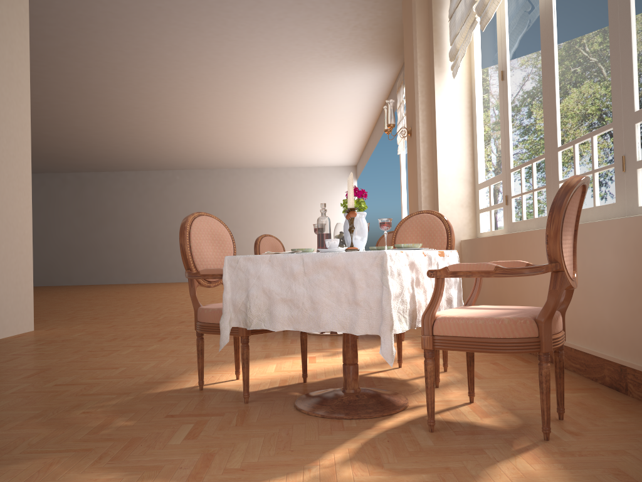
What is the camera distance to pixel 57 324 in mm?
6367

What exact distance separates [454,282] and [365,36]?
22.1ft

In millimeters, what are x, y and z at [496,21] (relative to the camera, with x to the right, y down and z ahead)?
(1436, -1844, 4539)

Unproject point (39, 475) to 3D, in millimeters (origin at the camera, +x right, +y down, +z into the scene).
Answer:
(-882, 712, 1740)

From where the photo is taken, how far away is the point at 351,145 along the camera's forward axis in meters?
16.4

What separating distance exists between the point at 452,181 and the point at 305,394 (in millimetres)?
3233

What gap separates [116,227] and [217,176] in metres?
3.99

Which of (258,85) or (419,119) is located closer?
(419,119)

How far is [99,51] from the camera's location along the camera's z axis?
8.70 metres

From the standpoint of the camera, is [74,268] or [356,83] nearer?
[356,83]

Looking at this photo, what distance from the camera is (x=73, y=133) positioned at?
14.0m

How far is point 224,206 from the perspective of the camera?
780 inches

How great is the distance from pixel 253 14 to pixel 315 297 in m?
6.43

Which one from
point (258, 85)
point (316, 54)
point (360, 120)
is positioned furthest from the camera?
point (360, 120)

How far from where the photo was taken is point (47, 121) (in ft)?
41.8

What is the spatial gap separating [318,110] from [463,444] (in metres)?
11.2

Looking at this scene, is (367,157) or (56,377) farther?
(367,157)

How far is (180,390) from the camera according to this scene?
2.85m

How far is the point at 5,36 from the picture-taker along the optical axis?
540 centimetres

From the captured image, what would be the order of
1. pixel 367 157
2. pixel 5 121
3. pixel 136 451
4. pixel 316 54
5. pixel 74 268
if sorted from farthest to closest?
pixel 74 268, pixel 367 157, pixel 316 54, pixel 5 121, pixel 136 451

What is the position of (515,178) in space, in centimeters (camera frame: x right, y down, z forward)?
(149, -53, 426)

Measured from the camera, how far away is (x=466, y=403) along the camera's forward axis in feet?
8.06

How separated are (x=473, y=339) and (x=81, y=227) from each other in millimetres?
19964
